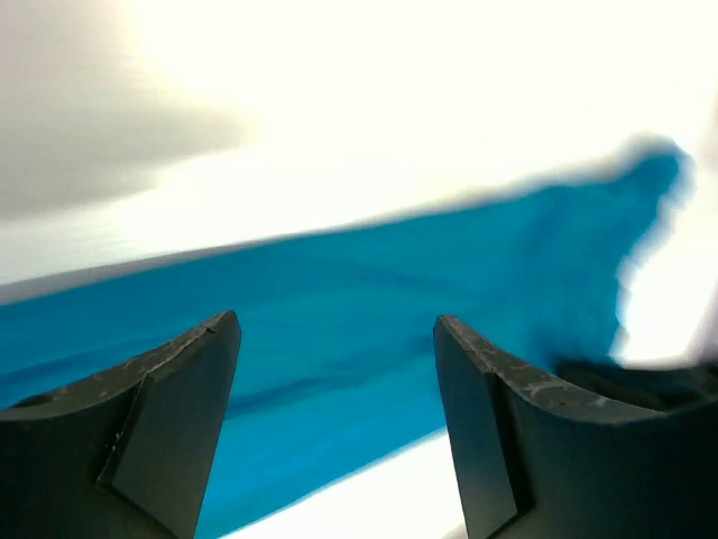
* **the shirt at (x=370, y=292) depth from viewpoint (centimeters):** 28
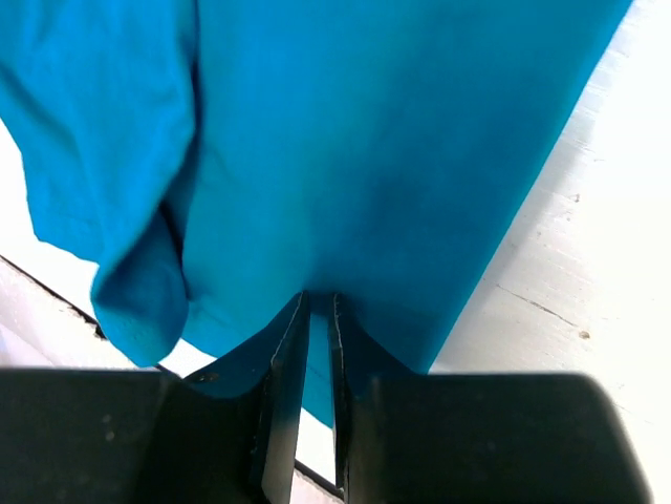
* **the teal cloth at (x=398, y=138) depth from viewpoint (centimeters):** 11
